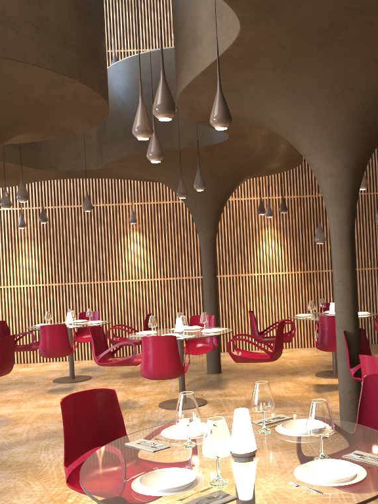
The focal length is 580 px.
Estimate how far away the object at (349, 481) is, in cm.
268.0
